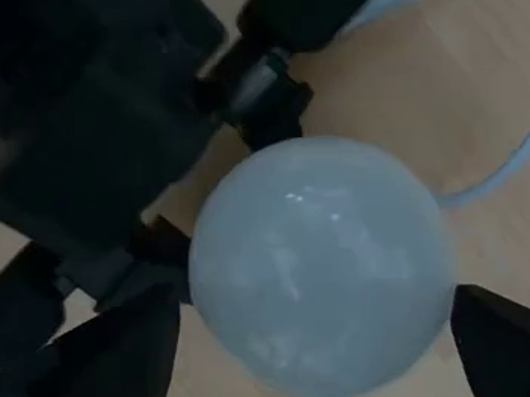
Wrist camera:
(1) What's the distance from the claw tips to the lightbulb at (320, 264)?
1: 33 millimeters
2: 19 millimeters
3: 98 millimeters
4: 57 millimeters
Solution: 2
